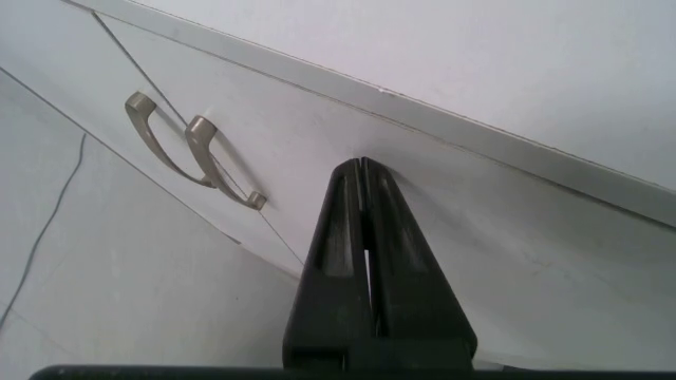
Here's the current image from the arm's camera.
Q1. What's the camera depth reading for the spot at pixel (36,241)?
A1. 1.168 m

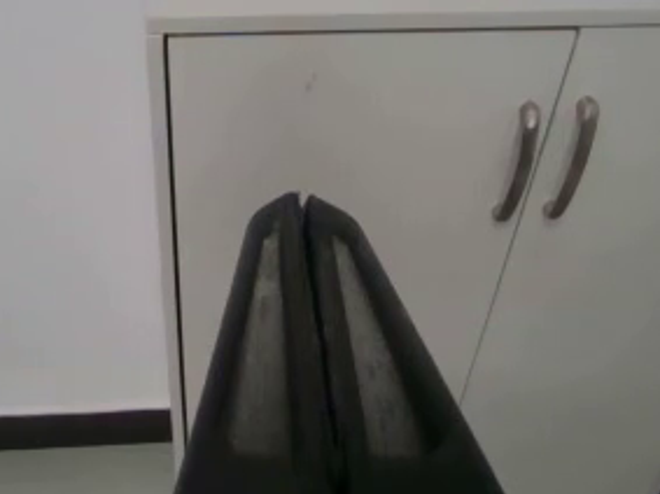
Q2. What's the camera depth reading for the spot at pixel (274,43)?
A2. 0.475 m

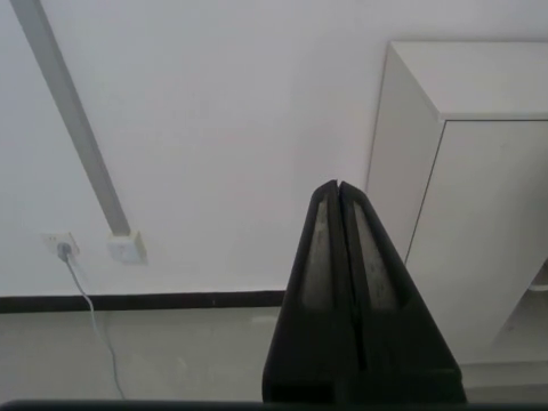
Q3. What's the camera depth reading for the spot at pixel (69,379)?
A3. 1.098 m

